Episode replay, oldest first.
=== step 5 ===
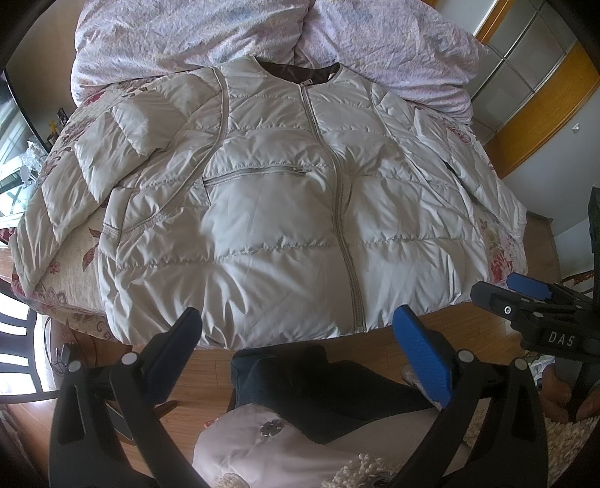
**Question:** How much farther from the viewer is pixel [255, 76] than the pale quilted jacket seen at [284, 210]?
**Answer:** 12.0cm

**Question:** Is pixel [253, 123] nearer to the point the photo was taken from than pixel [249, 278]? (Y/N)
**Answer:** N

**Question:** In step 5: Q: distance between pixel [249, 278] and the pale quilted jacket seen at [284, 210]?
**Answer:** 8.0cm

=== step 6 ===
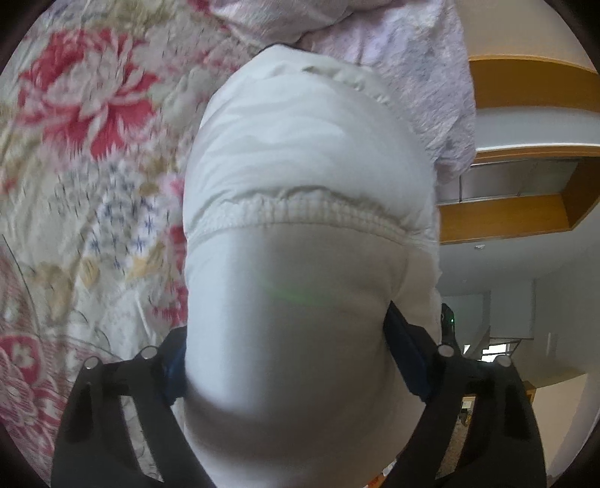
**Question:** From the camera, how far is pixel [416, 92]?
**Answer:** 28.3cm

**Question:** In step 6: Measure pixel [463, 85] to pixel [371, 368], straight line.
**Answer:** 49.2cm

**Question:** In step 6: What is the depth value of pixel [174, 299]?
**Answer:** 13.1cm

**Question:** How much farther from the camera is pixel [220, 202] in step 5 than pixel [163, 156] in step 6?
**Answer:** 11.3cm

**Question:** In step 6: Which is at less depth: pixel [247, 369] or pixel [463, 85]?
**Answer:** Pixel [247, 369]

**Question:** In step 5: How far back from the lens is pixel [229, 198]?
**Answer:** 23.8cm

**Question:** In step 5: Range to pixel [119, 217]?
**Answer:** 21.5cm

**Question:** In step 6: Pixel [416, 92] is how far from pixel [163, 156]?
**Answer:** 37.8cm

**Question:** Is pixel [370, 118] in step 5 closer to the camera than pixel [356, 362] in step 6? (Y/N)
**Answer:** N

